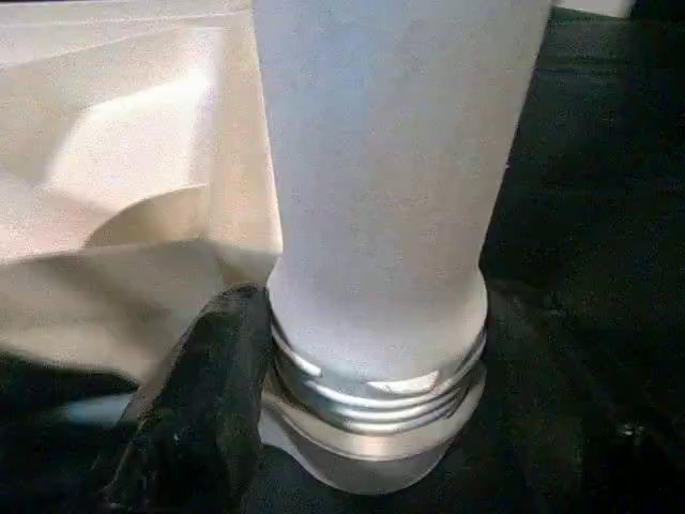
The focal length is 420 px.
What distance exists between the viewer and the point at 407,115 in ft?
0.200

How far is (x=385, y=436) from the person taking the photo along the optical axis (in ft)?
0.322

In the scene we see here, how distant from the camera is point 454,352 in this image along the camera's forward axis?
3.65 inches

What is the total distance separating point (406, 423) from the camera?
0.321ft

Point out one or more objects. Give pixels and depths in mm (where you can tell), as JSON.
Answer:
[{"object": "leg", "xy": [397, 161]}, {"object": "threaded collar", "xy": [375, 375], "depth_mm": 94}]

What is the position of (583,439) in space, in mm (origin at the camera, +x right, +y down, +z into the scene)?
(39, 29, 67)

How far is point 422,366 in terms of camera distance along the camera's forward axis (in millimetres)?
93

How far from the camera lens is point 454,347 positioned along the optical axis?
92mm

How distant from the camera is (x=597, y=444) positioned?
0.064 meters

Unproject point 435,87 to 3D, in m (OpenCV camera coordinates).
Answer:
(0.013, -0.024, 0.059)

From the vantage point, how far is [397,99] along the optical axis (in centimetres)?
6.0
